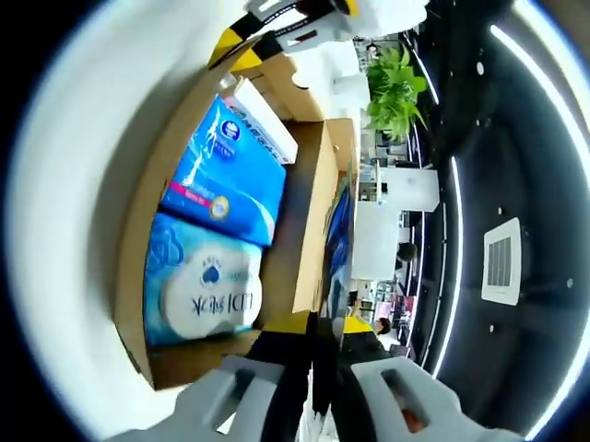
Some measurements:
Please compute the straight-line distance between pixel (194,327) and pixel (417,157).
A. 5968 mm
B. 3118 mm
A
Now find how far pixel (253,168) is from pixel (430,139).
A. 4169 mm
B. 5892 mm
B
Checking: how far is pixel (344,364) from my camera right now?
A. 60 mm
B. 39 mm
A
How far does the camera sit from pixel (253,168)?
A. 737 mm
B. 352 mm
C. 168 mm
C
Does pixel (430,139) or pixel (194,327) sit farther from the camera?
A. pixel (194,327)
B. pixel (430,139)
B
